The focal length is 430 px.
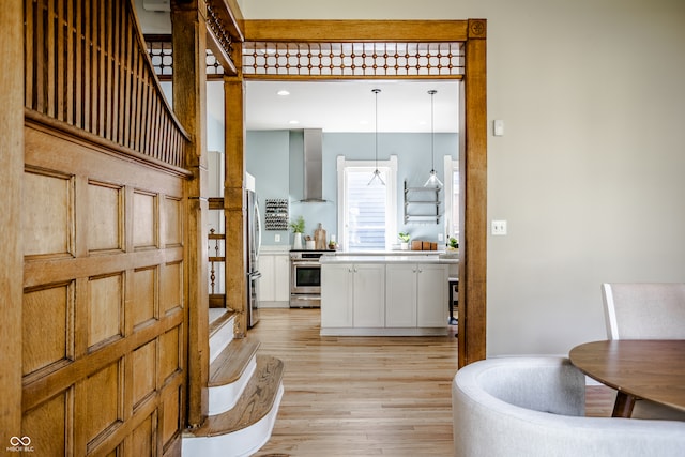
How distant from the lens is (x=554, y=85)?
121 inches

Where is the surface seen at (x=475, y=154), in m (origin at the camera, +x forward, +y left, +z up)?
(3.04, -0.94, 0.52)

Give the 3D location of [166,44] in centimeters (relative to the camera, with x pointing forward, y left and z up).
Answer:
(334, 136, 142)

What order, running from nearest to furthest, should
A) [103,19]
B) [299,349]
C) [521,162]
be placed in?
[103,19], [521,162], [299,349]

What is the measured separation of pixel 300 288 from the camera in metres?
6.43

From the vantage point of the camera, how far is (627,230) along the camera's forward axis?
3102 mm

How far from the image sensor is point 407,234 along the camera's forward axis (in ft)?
24.5

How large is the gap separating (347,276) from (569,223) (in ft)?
7.37

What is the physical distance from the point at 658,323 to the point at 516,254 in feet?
4.11

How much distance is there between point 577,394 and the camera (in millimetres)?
1501

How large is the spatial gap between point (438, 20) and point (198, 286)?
2.44 meters

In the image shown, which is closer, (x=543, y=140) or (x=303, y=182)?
(x=543, y=140)

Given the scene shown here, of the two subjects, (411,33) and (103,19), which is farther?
(411,33)

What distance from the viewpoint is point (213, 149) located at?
19.3 feet

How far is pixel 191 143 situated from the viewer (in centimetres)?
209

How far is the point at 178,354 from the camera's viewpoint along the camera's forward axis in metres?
2.00

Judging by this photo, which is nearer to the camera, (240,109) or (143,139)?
(143,139)

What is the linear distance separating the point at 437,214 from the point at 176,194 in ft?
19.5

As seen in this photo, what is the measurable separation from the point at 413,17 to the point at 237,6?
48.4 inches

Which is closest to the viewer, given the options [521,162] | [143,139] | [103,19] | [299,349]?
[103,19]

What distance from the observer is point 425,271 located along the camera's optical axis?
4.57m

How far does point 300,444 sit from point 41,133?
1890mm

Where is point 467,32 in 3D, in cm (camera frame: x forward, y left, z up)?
(305, -88, 138)
